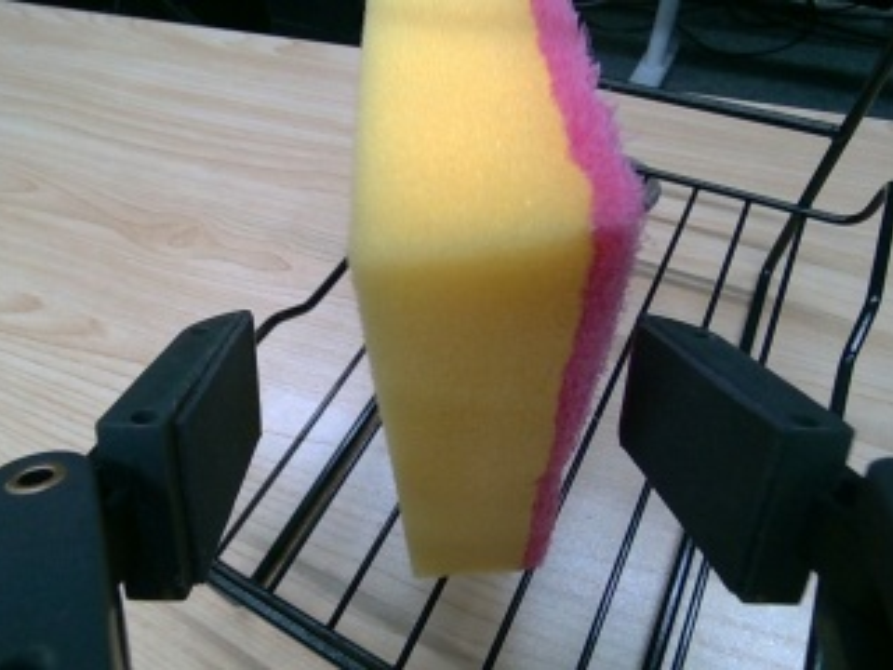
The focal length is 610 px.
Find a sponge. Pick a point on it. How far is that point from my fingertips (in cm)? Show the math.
Where the fingertips would meet: pixel (440, 370), depth ≈ 11.2 cm
Sponge: pixel (498, 210), depth ≈ 6.1 cm
Forward = object depth − fingertip depth = 6.1 − 11.2 = -5.1 cm
Right of the fingertips ≈ 0.2 cm
Down from the fingertips ≈ -1.9 cm
Straight-line distance = √(forward² + right² + down²) = √((-5.1)² + 0.2² + (-1.9)²) = 5.4 cm
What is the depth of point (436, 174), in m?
0.07
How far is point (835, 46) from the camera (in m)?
1.42
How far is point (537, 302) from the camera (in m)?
0.07
